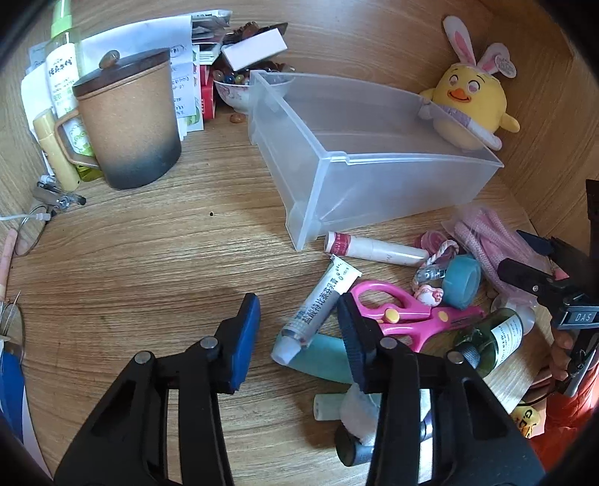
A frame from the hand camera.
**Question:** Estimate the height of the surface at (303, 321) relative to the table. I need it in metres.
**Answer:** about 0.017 m

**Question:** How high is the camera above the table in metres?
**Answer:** about 0.134 m

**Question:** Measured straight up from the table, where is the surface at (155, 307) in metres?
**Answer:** about 0.000 m

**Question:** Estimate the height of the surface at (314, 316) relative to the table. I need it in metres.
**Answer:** about 0.017 m

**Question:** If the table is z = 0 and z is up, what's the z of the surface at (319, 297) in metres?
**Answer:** about 0.016 m

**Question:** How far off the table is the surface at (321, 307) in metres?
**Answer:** about 0.017 m

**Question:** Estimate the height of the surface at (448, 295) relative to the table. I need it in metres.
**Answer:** about 0.017 m

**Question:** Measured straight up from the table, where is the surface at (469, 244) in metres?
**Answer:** about 0.025 m

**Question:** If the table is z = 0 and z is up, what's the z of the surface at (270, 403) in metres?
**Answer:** about 0.000 m

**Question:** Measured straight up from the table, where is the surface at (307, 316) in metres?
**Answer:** about 0.017 m

